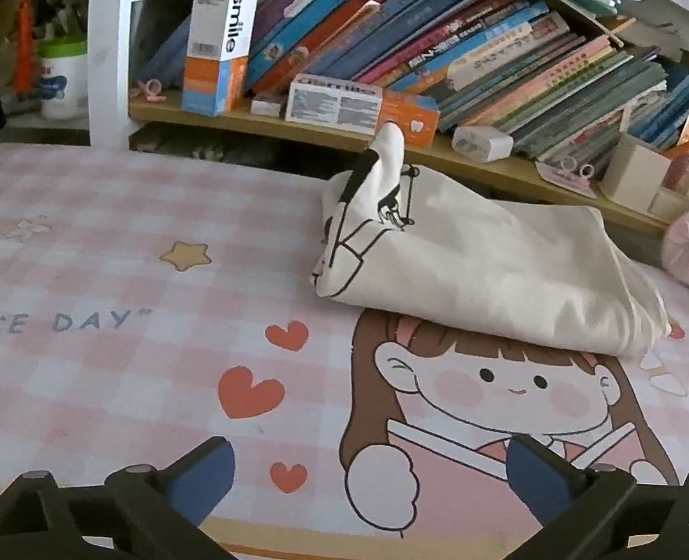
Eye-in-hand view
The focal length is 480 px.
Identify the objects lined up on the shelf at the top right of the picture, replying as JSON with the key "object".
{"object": "books"}
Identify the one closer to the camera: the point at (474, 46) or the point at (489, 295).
the point at (489, 295)
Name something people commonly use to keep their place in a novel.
People commonly use a bookmark to keep their place in a novel.
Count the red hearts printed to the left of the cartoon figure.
Three hearts
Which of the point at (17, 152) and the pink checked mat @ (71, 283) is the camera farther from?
the point at (17, 152)
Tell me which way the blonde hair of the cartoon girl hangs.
The cartoon girl's hair is brown rather than blonde, and it hangs down on both sides of her face.
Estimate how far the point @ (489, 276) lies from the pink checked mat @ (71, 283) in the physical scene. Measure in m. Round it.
0.26 m
